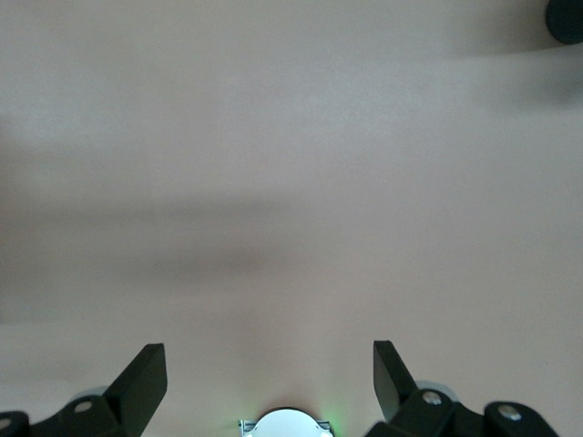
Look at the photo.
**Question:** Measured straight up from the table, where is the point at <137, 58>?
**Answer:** about 0 millimetres

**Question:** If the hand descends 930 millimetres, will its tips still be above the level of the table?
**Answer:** no

